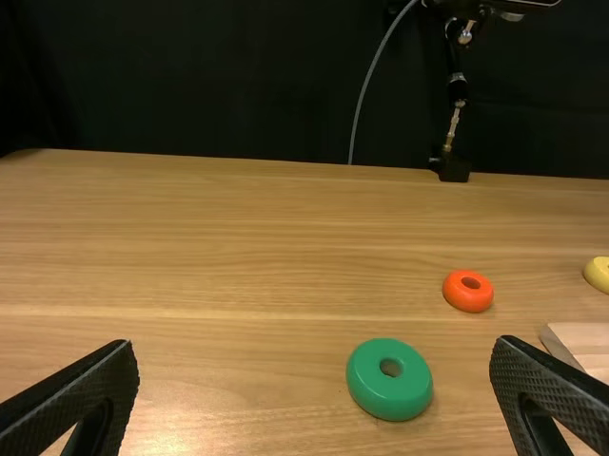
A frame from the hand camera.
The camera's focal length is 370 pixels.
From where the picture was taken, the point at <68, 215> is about 16.5 inches away.
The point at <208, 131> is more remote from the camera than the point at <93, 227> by 11.2 inches.
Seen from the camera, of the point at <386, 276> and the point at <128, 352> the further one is the point at <386, 276>.
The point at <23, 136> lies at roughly 23.0 inches from the camera.
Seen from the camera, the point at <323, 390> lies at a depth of 9.9 inches.
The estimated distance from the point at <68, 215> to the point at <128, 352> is 16.3 inches.
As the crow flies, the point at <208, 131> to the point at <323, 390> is 21.8 inches.
